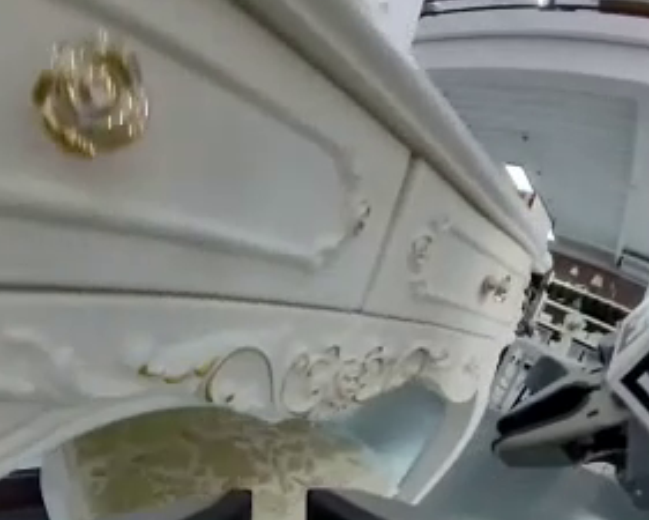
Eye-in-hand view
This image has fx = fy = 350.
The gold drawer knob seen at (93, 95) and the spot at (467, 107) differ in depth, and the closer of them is the gold drawer knob seen at (93, 95).
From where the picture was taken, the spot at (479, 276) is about 37.2cm away.
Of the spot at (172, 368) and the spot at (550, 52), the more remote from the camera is the spot at (550, 52).
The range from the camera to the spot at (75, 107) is 8.3cm.
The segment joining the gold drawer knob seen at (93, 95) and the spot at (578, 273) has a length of 757.4cm.
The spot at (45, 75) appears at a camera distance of 7.4cm.
